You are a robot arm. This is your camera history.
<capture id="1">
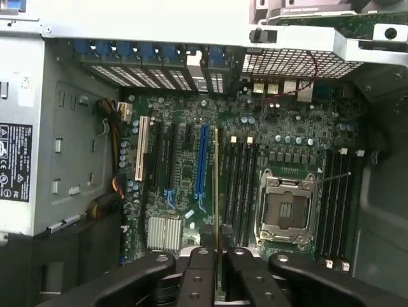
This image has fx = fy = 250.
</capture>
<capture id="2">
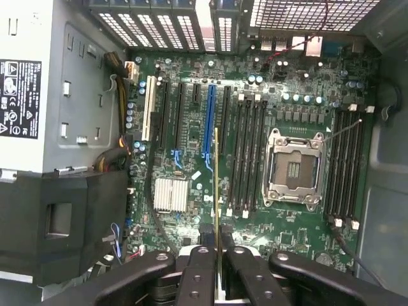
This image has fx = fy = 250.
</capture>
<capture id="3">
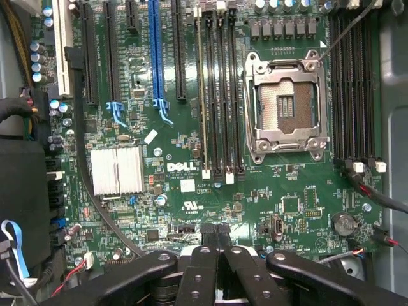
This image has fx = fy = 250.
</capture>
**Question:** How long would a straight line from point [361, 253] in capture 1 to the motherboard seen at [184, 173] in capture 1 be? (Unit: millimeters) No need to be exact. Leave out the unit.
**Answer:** 245

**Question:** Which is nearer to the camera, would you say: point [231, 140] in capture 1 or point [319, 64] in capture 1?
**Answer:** point [319, 64] in capture 1

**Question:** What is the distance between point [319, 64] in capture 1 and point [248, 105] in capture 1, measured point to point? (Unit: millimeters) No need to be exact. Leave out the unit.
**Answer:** 104

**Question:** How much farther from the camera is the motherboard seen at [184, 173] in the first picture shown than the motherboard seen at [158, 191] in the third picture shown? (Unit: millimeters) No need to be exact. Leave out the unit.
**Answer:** 111

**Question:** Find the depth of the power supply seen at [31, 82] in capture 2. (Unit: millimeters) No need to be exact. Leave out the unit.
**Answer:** 207

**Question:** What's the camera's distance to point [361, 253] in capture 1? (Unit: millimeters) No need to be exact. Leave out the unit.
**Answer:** 308

